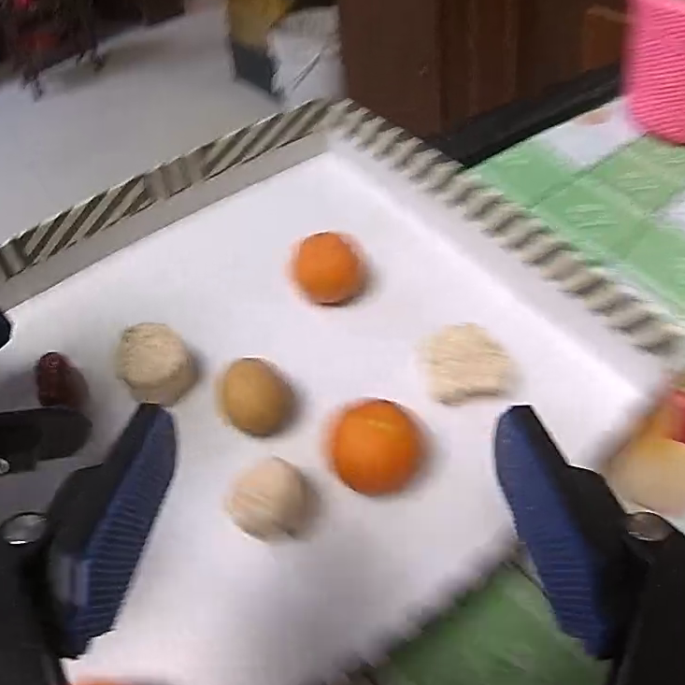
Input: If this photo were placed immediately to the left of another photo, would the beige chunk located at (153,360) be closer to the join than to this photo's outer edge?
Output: no
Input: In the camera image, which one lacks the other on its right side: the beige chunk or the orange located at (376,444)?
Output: the orange
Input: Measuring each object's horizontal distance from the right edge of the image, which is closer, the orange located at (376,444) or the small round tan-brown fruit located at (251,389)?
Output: the orange
